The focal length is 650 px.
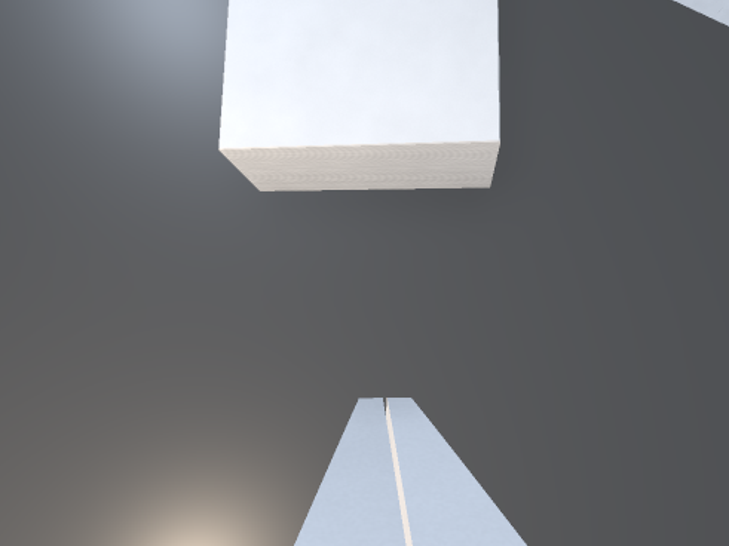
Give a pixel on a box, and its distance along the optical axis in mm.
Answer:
[363,43], 389 mm

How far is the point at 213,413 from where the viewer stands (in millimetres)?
459

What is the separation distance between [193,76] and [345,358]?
252 millimetres

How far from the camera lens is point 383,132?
1.241 feet

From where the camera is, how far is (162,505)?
0.45 meters

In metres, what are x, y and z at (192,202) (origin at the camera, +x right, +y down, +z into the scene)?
(-0.131, -0.054, 0.487)

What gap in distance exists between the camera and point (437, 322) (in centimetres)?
45.0

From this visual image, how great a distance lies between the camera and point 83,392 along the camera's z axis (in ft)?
1.55

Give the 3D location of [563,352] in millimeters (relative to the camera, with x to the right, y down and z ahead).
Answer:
(132, 53, 437)

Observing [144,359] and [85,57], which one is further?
[85,57]

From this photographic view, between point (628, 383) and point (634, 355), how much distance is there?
0.02 m

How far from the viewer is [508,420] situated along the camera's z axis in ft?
1.43

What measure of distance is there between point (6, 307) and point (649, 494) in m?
0.47

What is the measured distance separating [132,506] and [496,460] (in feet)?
0.84

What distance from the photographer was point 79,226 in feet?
1.62

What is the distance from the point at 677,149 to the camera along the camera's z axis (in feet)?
1.47
